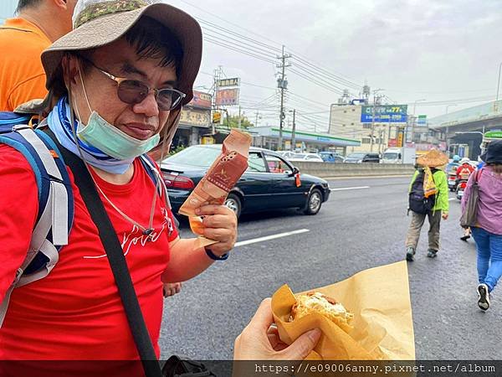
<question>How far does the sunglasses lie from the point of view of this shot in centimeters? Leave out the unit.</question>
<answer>74.4</answer>
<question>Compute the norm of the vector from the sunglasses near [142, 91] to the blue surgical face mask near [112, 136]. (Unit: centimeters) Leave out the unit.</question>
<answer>8.5</answer>
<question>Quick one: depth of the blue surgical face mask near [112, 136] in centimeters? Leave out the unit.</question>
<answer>72.5</answer>
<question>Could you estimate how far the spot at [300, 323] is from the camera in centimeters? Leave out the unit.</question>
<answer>68.0</answer>
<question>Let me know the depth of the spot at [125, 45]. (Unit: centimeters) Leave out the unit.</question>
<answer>71.7</answer>
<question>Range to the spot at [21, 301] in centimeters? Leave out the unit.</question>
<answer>63.8</answer>
